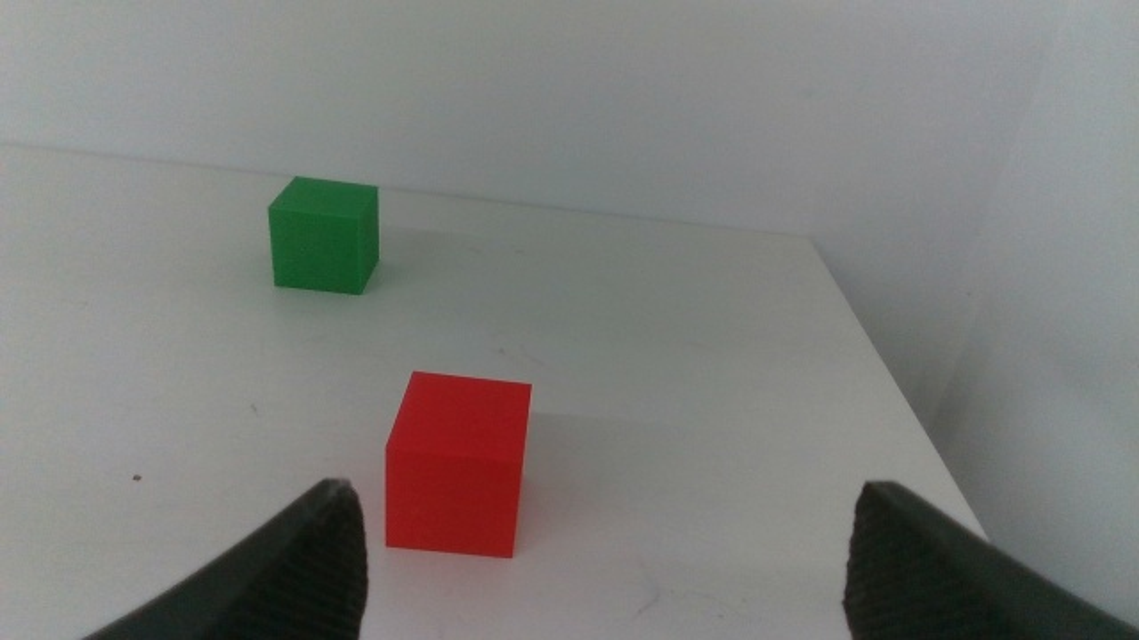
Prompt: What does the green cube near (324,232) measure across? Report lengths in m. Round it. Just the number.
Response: 0.06

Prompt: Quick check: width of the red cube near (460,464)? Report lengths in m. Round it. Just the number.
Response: 0.05

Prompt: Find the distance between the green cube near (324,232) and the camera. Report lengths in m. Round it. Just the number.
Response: 0.47

